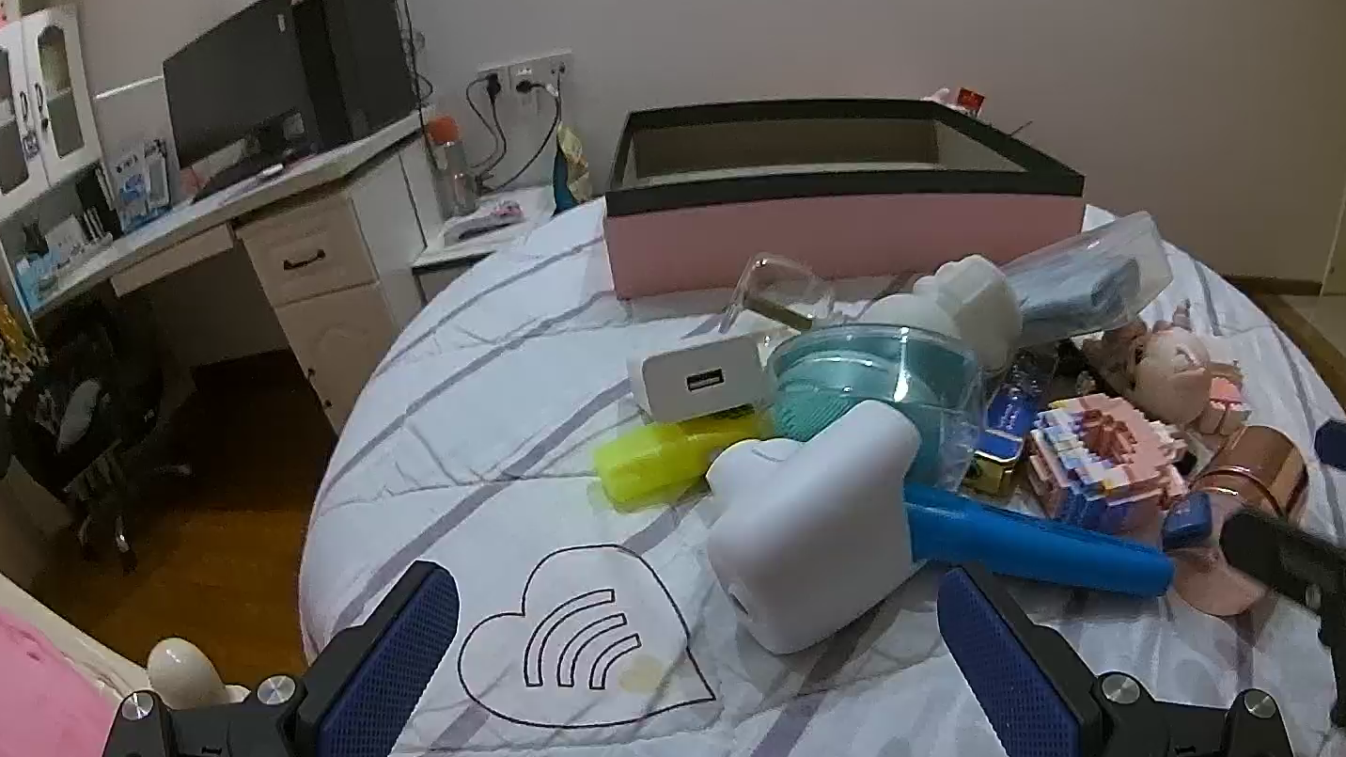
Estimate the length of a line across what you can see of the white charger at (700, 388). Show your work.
Real size: about 2.3 cm
Opposite edges: (690, 343), (706, 414)
Size in the image = sqrt((706 - 690)^2 + (414 - 343)^2) = 73 px
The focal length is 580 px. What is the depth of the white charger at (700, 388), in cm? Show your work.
Depth = focal length * real size / size in the image = 580 * 2.3 / 73 = 18.3 cm
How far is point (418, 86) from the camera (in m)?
1.193
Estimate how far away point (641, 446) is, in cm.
18.8
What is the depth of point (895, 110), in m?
0.437
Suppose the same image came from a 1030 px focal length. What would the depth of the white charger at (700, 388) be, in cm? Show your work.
Depth = focal length * real size / size in the image = 1030 * 2.3 / 73 = 32.5 cm
